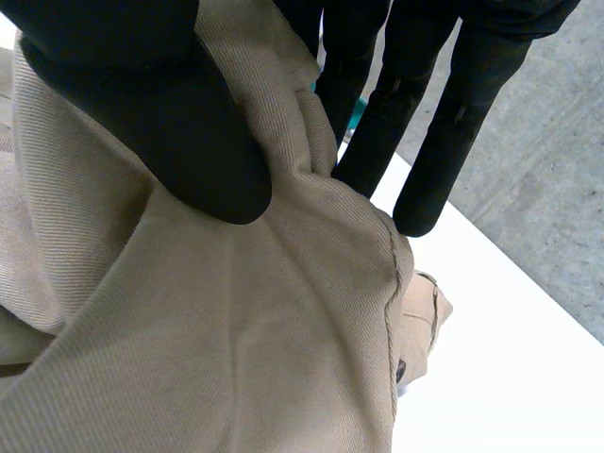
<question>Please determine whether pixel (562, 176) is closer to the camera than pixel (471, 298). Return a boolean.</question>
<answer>false</answer>
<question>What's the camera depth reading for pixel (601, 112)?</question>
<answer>53.4 cm</answer>
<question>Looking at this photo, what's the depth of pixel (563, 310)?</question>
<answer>55.8 cm</answer>
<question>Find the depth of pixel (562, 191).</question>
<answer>56.9 cm</answer>
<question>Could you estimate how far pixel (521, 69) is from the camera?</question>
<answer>60.7 cm</answer>
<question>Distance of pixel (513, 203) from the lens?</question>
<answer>61.6 cm</answer>
